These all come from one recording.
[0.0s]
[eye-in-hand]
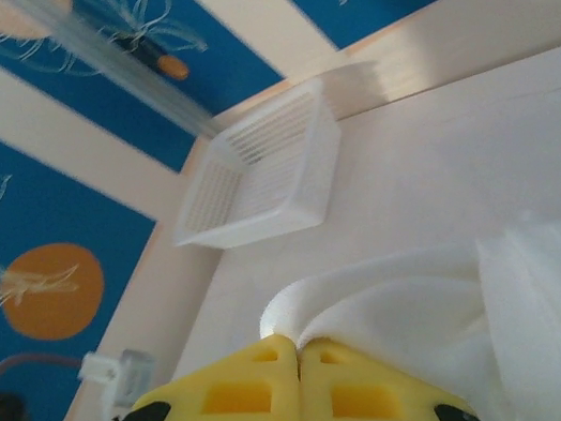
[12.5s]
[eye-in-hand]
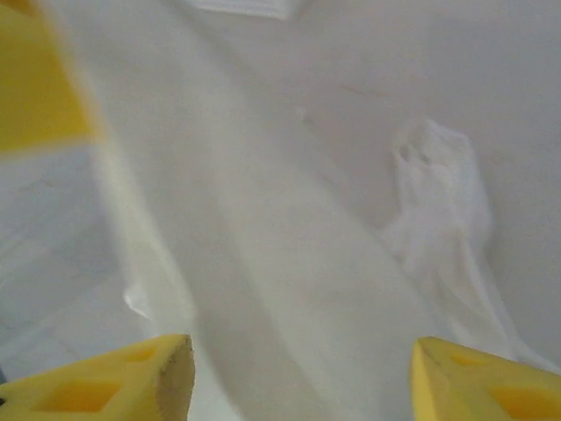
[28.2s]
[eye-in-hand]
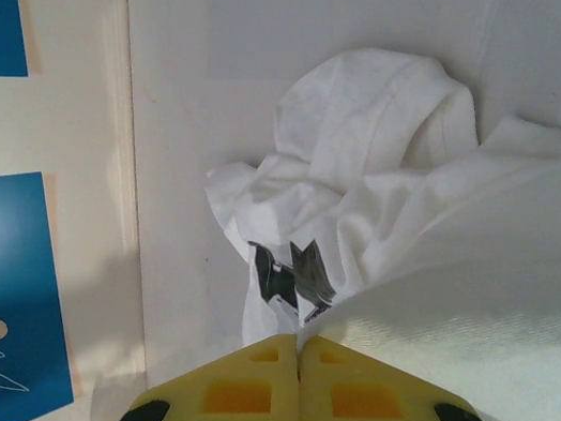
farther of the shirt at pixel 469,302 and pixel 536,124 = Pixel 536,124.
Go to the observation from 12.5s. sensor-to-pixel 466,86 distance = 0.384 m.
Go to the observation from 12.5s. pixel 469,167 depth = 0.283 m.
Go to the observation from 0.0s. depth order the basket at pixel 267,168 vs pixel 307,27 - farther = The basket at pixel 267,168.
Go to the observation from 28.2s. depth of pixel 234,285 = 0.464 m.
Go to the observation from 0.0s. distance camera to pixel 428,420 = 0.059 m.
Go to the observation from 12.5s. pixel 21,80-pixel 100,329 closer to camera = Pixel 21,80.
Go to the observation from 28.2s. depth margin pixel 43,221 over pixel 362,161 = 0.345 m.
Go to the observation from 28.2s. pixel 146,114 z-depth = 0.575 m.
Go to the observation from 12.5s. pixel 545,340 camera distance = 0.256 m.
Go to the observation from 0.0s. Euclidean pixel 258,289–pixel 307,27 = 0.413 m.
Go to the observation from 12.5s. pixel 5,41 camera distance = 0.074 m.
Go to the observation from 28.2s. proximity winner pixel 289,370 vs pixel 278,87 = Pixel 289,370.
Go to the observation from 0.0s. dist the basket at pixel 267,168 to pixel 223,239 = 0.192 m.
